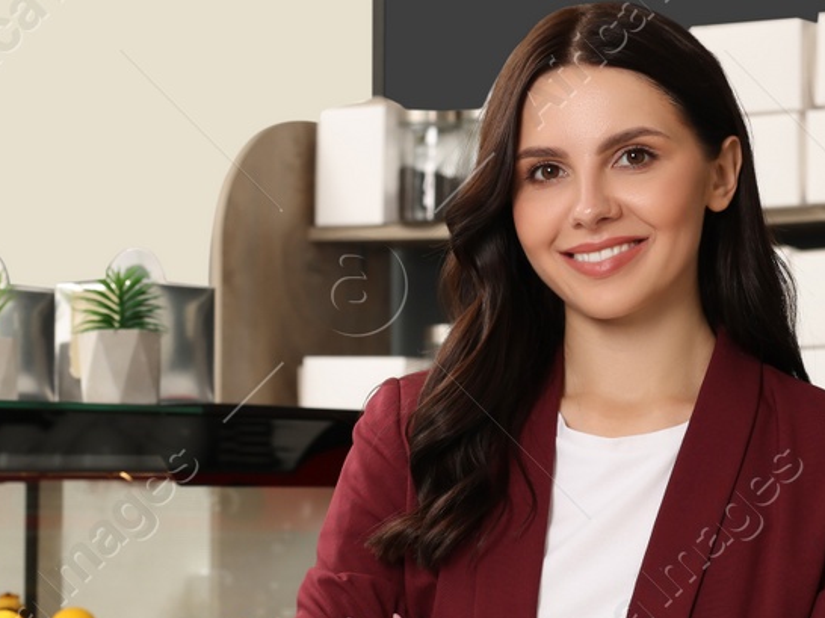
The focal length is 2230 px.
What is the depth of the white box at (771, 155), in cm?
394.5
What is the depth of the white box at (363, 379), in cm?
432.0
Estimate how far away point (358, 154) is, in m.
4.395
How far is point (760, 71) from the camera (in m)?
3.936
